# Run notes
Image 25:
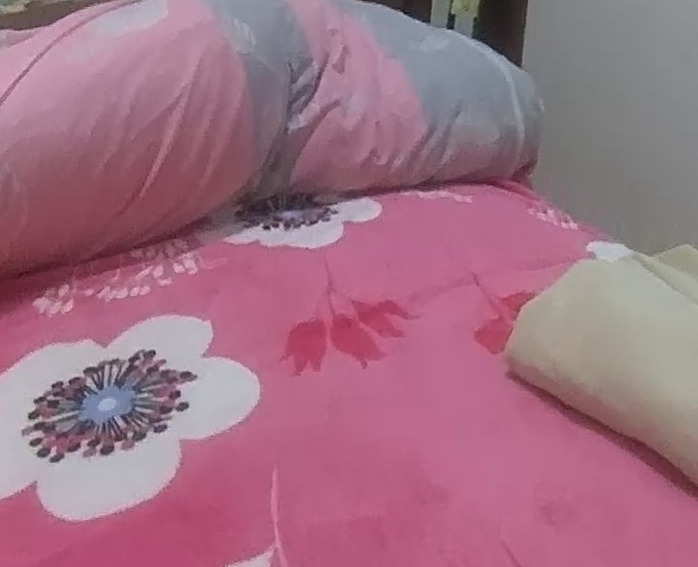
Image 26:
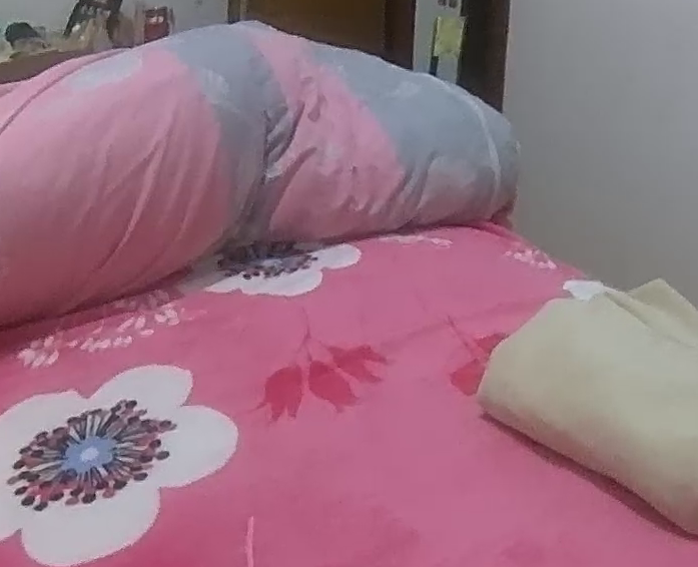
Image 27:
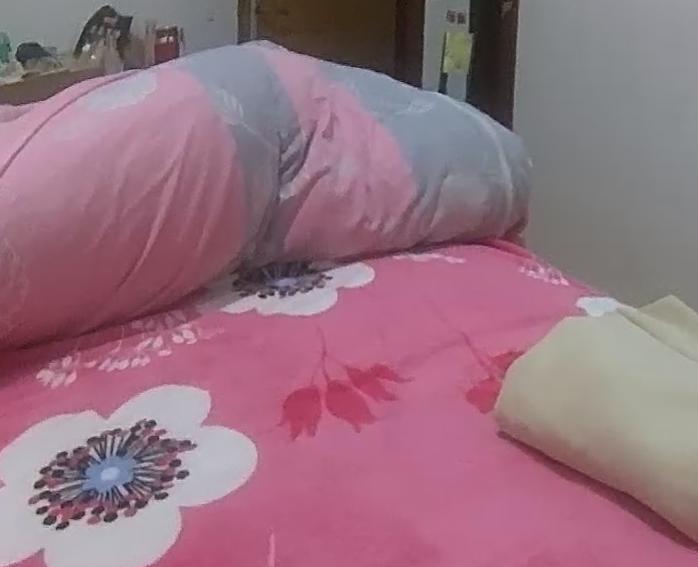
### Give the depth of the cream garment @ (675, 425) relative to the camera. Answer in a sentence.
The camera is separated from the cream garment @ (675, 425) by 45.0 cm.

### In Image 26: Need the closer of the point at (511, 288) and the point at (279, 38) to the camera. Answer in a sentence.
Comparing how far the point at (511, 288) and the point at (279, 38) are from the camera, the nearer is the point at (511, 288).

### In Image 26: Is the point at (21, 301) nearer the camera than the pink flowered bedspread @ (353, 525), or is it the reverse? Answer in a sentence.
Between the point at (21, 301) and the pink flowered bedspread @ (353, 525), the lens is nearest to the pink flowered bedspread @ (353, 525).

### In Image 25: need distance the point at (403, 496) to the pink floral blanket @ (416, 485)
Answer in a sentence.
The Euclidean distance from the point at (403, 496) to the pink floral blanket @ (416, 485) measures 1.2 cm.

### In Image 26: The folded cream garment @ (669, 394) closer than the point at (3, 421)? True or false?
True

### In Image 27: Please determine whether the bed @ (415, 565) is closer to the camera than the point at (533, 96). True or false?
True

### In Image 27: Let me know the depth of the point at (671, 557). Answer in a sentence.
The depth of the point at (671, 557) is 40.0 cm.

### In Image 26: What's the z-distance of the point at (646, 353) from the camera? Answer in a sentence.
Measured from the camera, the point at (646, 353) is 52.0 cm away.

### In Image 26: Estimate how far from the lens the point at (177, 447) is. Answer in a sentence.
The image puts the point at (177, 447) at a depth of 54.0 cm.

